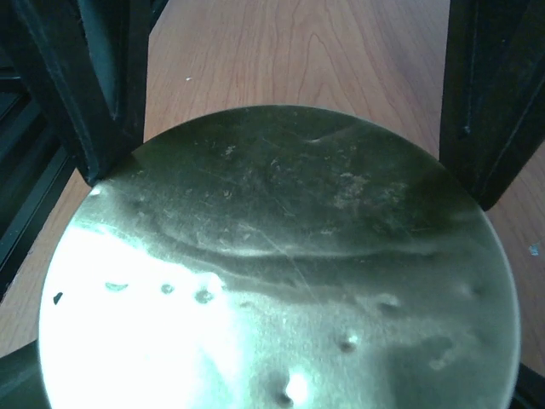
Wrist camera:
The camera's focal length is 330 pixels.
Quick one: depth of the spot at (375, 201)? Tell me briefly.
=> About 64 mm.
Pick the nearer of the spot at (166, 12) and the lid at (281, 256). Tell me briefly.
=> It looks like the lid at (281, 256) is nearer.
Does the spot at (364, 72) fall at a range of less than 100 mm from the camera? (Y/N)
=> N
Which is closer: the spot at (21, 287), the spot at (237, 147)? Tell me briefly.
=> I'd say the spot at (237, 147).
